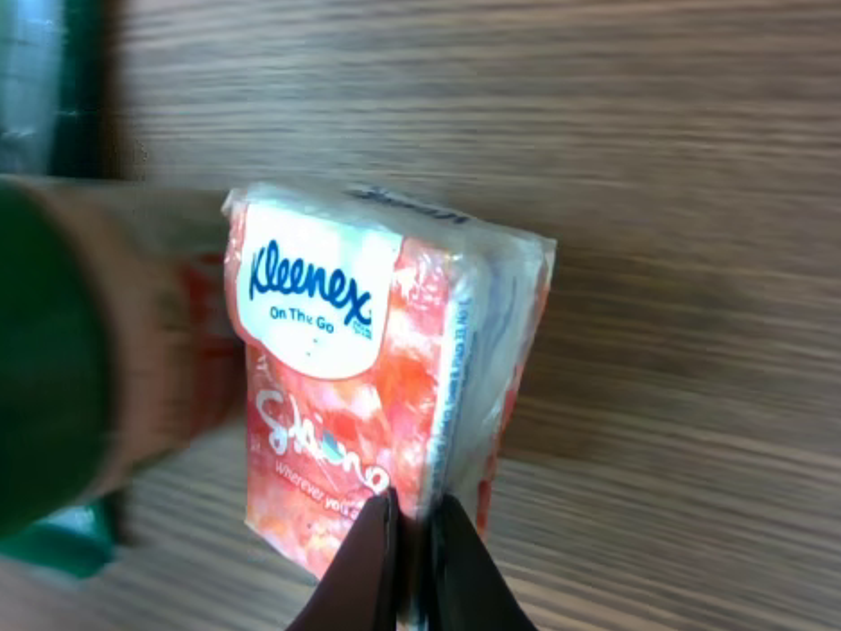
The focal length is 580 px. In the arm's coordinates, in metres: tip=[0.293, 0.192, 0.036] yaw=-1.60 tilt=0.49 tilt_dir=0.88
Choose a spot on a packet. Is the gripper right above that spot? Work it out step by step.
Packet: pixel (386, 287)
Going straight down, the gripper lands at: (492, 433)
Gap right in the image ≈ -0.002 m
Gap up in the image ≈ 0.039 m
Image right, in the arm's axes = (cos(yaw), sin(yaw)) = (cos(-1.60), sin(-1.60)) = (-0.029, -1.000)
Image up, in the arm's axes = (-sin(yaw), cos(yaw)) = (1.000, -0.029)
Move = gap right · image right + gap up · image up = -0.002 · (-0.029, -1.000) + 0.039 · (1.000, -0.029) = (0.039, 0.001) m
New position = tip + move = (0.293, 0.192) + (0.039, 0.001) = (0.332, 0.193) m
Length of the move = √(0.039² + 0.001²) = 0.039 m
Lined up (within 0.02 m)? 0.039 ≥ 0.02, so no
